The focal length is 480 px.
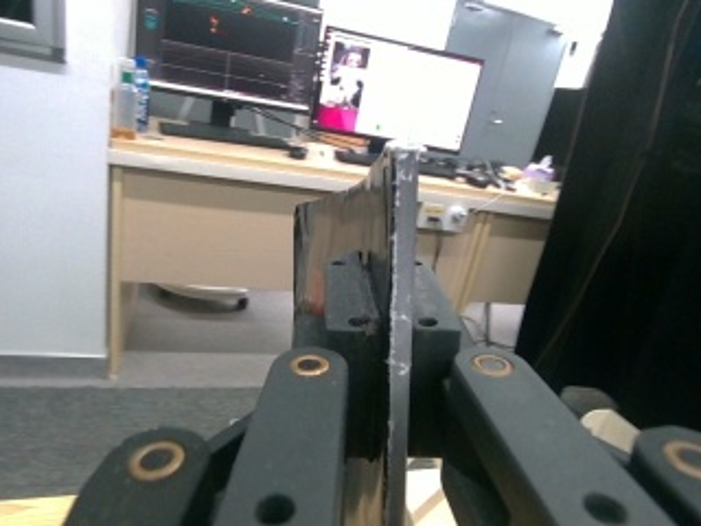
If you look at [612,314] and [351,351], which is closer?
[351,351]

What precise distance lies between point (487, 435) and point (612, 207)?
1527 millimetres

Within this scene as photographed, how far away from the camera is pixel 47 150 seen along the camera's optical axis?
1.189 metres

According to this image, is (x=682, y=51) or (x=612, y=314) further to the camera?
(x=612, y=314)

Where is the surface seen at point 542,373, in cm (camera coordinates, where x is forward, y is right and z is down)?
(156.3, 61.5, 35.7)

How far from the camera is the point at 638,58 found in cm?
129.5

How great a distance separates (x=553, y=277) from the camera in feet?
4.968

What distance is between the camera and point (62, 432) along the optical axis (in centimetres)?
124.2

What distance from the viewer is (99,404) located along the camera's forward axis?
136.7 cm

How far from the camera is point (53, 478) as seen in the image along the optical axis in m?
1.110

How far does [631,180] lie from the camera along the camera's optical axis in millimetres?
1353

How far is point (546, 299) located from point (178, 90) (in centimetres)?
142.4

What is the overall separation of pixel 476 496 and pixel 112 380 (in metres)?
1.648

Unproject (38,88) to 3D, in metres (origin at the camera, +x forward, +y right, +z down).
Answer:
(1.137, -0.780, -0.435)

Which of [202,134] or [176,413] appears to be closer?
[176,413]

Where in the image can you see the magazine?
[393,272]

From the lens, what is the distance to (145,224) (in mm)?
1363

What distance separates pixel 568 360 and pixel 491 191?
606 millimetres
